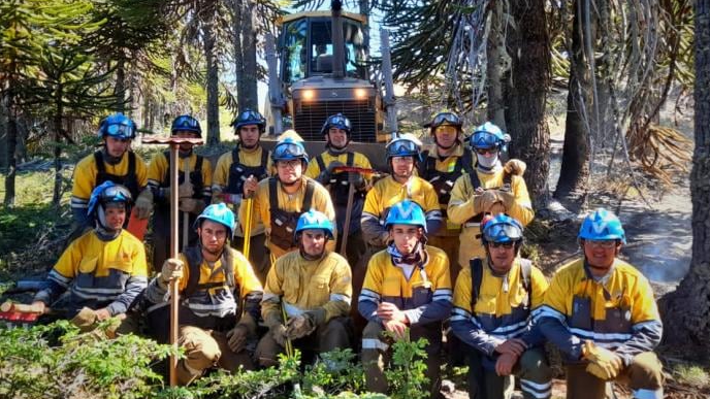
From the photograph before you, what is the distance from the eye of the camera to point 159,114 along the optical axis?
32.0 meters

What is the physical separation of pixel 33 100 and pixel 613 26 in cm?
938

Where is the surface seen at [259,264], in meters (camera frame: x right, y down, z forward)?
(-1.09, 0.75, 6.87)

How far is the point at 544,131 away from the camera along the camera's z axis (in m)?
8.83

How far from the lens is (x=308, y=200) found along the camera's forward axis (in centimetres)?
593

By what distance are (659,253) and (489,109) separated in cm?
305

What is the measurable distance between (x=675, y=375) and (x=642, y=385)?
1.08 metres

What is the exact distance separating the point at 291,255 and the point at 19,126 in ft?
29.5

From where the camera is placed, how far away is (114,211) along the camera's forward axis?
17.9 feet

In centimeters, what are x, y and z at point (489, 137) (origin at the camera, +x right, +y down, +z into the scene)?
(126, -58, 560)

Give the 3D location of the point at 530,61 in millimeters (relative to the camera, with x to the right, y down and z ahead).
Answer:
(2560, -2012, 8672)

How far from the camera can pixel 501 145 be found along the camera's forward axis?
5.74 m

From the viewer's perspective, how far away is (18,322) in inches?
208

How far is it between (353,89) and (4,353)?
6.22 m

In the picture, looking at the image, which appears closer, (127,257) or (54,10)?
(127,257)

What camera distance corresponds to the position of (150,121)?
2830 centimetres

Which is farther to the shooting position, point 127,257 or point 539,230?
point 539,230

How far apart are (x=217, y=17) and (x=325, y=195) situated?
936cm

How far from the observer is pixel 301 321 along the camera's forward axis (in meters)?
4.81

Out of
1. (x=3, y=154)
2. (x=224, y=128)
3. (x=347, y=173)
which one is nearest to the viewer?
(x=347, y=173)

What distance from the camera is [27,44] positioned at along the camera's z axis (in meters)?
9.33

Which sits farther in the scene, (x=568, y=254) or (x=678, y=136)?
(x=678, y=136)

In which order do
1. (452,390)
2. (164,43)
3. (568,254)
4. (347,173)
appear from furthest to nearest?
1. (164,43)
2. (568,254)
3. (347,173)
4. (452,390)
